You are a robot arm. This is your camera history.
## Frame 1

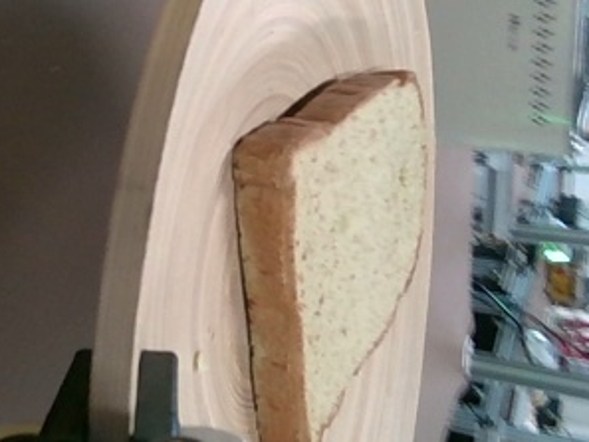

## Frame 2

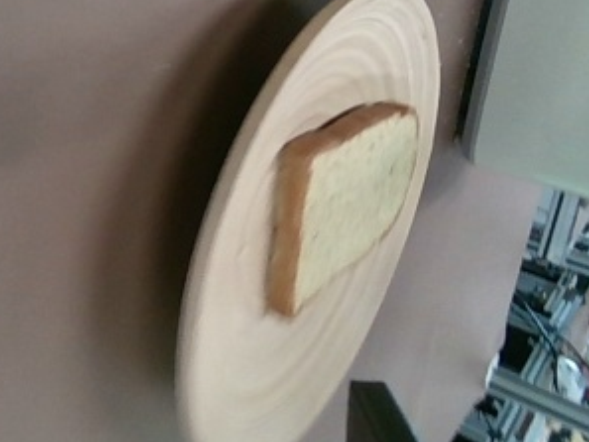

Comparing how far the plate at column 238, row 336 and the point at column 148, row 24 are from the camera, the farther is the plate at column 238, row 336.
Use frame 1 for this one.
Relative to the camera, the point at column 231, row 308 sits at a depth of 234 mm.
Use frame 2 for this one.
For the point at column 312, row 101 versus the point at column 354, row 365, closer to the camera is the point at column 312, row 101.
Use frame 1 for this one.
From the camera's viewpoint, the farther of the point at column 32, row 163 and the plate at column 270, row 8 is the point at column 32, row 163.
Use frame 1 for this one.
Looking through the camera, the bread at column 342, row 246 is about 255 mm away.
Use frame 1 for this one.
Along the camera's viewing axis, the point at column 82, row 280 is 329 mm out.
